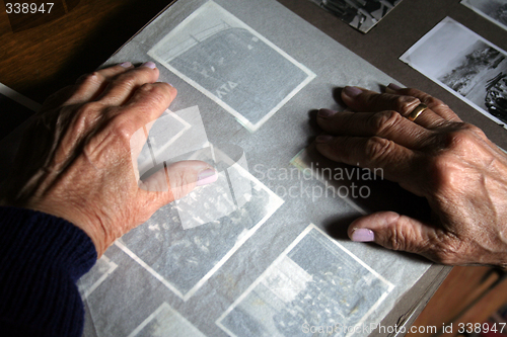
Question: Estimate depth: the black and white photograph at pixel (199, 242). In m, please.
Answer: 0.365 m

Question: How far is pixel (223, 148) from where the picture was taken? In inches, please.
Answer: 15.5 in

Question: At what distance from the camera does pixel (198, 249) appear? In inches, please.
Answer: 14.3 in

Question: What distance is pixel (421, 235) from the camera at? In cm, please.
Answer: 36.5 cm

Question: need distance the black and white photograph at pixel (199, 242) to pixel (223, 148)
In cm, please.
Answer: 7.4 cm

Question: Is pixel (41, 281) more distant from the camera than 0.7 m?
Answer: no

